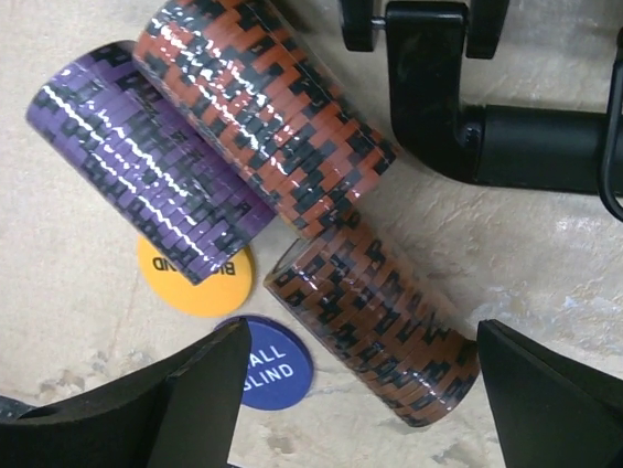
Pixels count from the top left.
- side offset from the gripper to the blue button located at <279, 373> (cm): 3.6 to the left
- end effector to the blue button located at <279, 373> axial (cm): 1.9
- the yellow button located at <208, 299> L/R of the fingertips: left
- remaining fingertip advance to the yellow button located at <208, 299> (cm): 3.4
